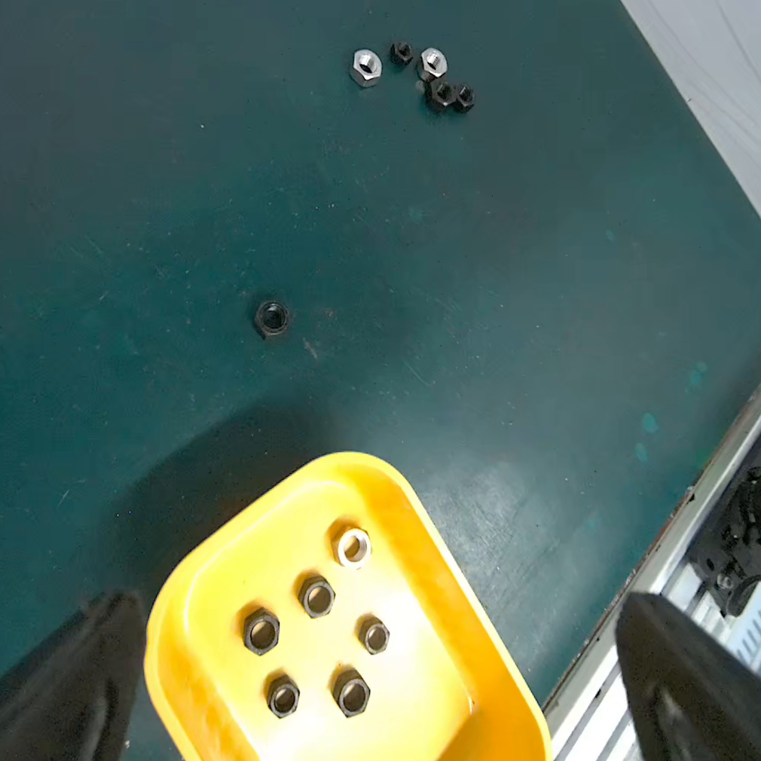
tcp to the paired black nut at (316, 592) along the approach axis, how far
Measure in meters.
0.162 m.

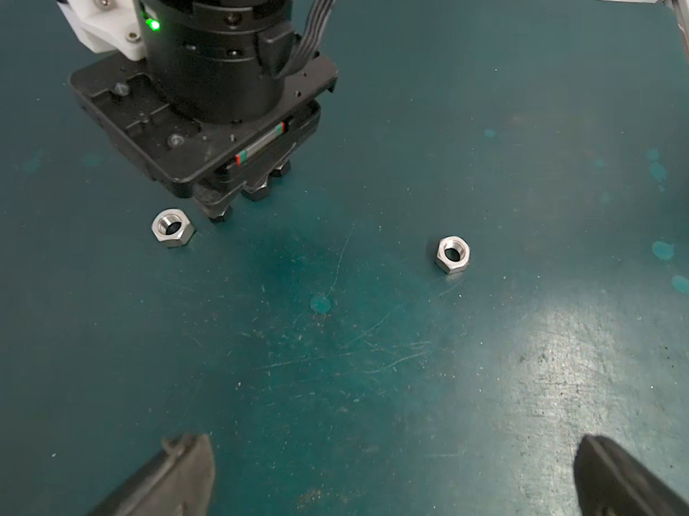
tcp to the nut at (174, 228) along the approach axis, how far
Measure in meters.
0.198 m.

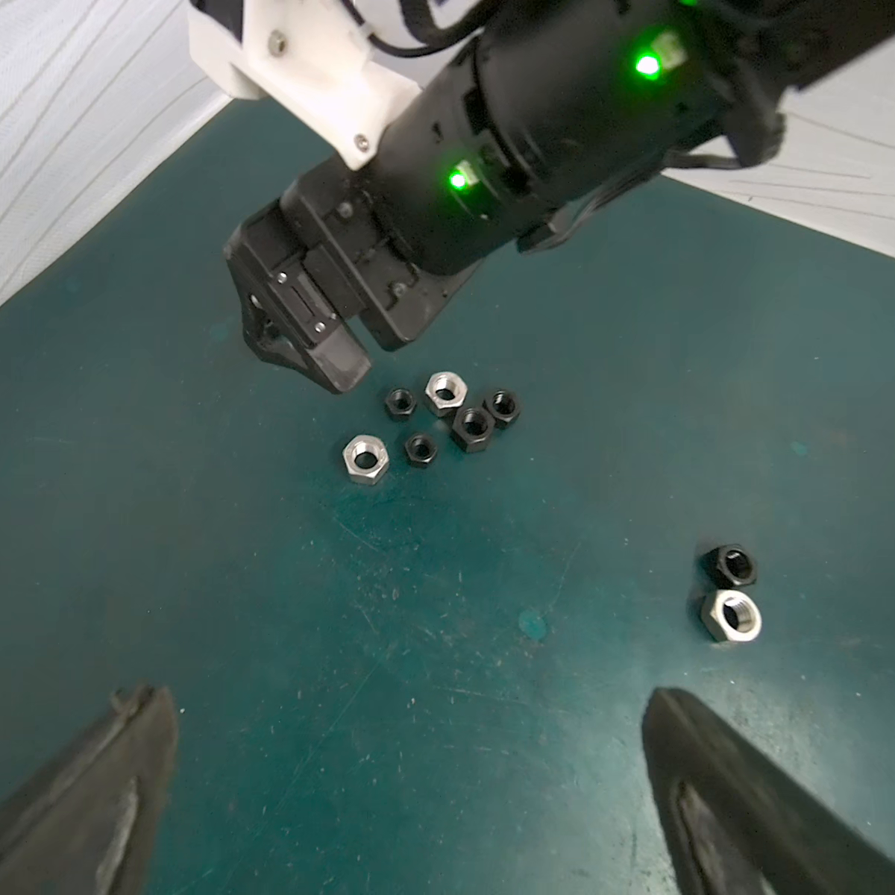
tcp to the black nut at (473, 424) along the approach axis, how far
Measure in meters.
0.209 m.

